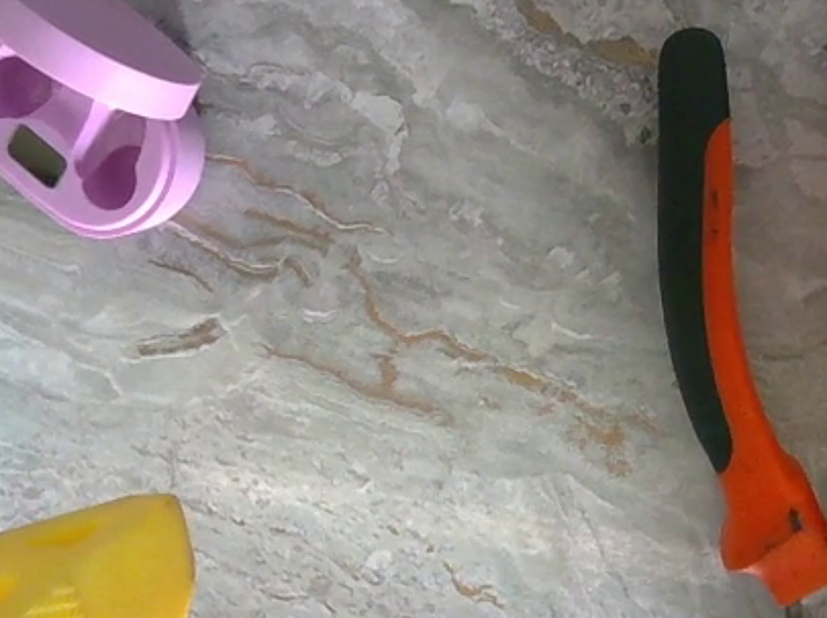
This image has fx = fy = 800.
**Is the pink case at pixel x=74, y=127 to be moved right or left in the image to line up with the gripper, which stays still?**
Right.

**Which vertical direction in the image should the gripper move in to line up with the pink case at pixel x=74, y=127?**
Up.

